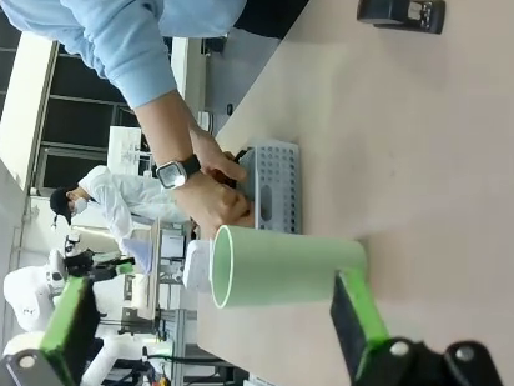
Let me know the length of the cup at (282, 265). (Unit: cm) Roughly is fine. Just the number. 18
